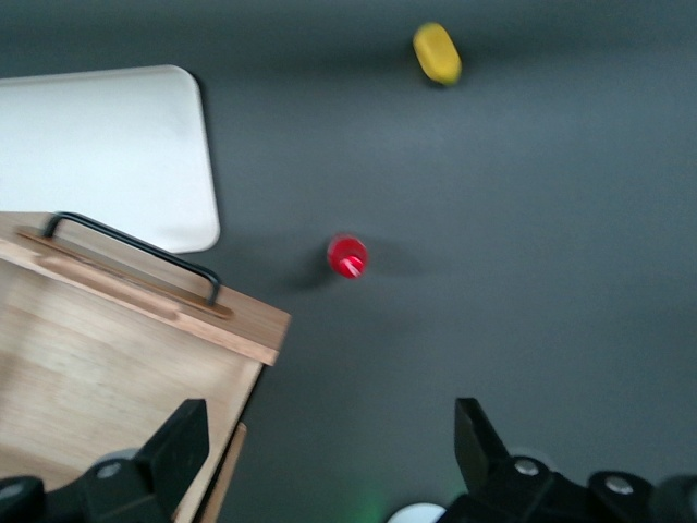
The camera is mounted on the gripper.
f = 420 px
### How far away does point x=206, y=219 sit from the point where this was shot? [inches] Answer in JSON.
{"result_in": 25.5}

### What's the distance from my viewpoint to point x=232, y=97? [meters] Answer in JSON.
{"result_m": 0.626}

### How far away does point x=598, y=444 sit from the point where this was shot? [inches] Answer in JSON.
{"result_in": 30.2}

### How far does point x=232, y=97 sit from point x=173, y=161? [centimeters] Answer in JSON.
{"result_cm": 13.1}

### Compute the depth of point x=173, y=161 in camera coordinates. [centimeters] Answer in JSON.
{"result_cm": 63.2}

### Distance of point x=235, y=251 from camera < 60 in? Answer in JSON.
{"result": true}

